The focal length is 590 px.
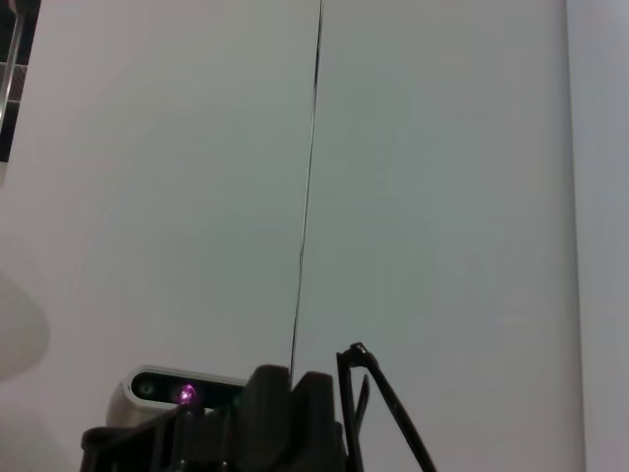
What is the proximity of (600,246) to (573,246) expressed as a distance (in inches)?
1.06

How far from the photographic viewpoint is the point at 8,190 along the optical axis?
1.845 feet

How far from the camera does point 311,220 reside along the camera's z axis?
57.8 centimetres

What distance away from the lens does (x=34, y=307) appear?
54.6 cm

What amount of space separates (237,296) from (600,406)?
0.35 metres

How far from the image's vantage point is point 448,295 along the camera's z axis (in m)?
0.58

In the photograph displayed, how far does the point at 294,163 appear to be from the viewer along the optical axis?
58.8 cm

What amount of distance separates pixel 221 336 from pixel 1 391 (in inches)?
7.65

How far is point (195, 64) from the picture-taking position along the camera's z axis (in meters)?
0.60

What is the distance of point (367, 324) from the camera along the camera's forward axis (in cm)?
56.2

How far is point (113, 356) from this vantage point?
0.54 metres

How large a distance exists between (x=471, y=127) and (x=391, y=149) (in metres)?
0.09

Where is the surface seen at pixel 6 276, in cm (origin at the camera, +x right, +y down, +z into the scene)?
(-28.6, 3.6, 54.6)

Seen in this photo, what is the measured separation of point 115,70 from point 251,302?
26.6cm

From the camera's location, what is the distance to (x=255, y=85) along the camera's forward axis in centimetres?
59.9

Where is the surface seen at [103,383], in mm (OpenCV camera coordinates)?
(-193, 130, 532)

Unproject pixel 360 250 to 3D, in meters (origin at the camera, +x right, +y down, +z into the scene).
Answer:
(0.038, 0.012, 0.576)

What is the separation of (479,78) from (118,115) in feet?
1.20
